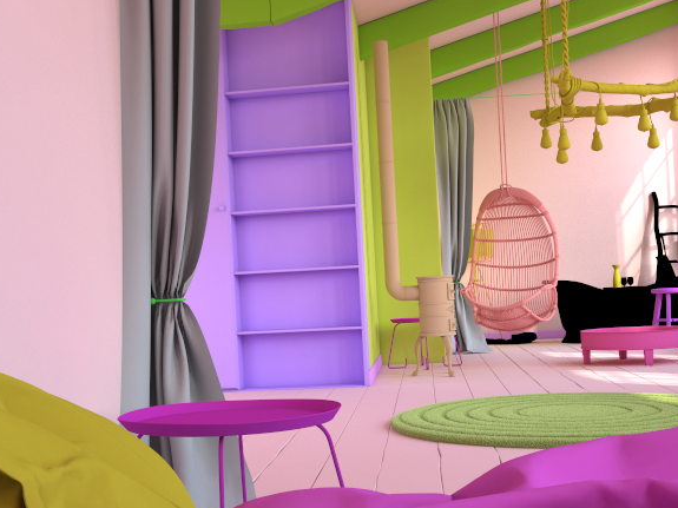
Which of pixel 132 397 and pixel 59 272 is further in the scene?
pixel 132 397

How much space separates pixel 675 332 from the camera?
29.0ft

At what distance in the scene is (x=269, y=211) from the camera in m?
8.14

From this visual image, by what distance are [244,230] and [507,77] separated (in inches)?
236

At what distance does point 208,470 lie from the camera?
3435 millimetres

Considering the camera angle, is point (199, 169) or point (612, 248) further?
point (612, 248)

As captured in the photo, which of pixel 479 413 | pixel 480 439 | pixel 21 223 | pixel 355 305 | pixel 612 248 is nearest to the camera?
pixel 21 223

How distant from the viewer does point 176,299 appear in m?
3.53

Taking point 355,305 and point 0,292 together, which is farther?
point 355,305

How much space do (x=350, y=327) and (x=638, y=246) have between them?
6.34m

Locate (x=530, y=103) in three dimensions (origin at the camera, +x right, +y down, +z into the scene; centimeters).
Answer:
(237, -188, 1341)

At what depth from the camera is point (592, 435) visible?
188 inches

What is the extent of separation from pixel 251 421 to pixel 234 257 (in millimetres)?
5526

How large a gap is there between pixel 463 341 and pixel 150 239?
8.09 metres

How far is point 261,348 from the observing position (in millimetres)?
8341

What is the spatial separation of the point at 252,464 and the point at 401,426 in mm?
1065

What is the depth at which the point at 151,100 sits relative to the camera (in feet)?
11.7

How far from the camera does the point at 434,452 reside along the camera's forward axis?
4.79m

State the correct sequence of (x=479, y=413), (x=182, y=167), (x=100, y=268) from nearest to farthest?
1. (x=100, y=268)
2. (x=182, y=167)
3. (x=479, y=413)

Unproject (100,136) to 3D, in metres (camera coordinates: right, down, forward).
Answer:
(-0.75, -0.37, 3.26)

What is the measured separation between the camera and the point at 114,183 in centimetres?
339

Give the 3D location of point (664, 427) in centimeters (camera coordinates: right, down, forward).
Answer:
(149, 80, 493)

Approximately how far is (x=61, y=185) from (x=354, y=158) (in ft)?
17.5
